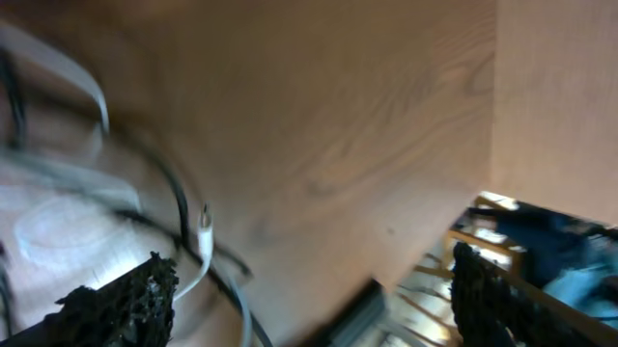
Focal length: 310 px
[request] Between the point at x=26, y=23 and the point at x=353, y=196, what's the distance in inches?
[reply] 12.1
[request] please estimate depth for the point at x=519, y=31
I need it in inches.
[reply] 18.1
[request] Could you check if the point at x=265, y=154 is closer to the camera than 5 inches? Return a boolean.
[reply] False
